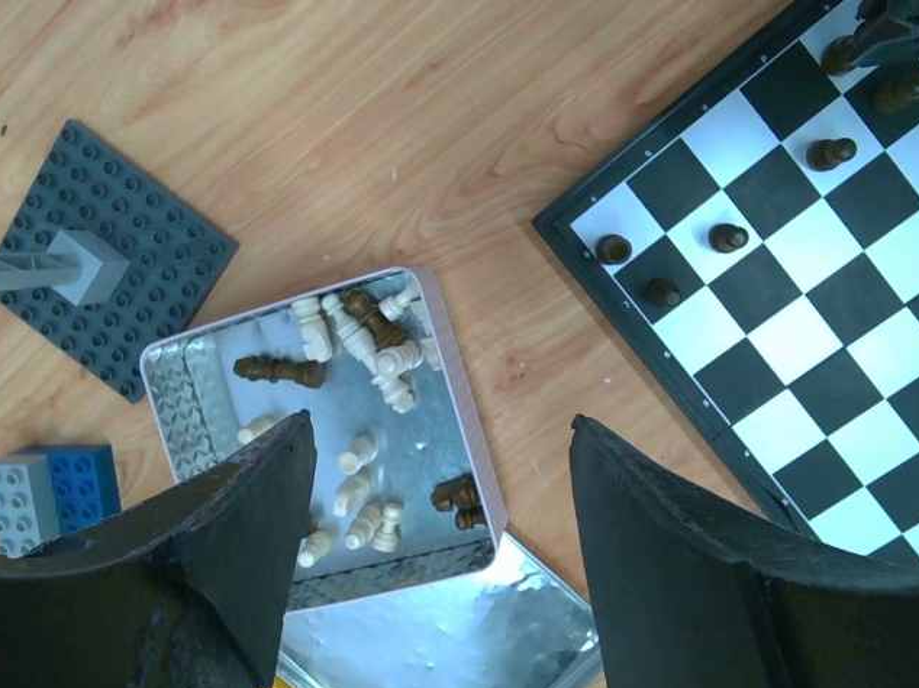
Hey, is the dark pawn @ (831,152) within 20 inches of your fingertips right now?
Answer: yep
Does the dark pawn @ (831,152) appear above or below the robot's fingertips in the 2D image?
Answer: above
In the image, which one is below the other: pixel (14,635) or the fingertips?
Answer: pixel (14,635)
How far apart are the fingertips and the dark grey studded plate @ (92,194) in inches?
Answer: 13.3
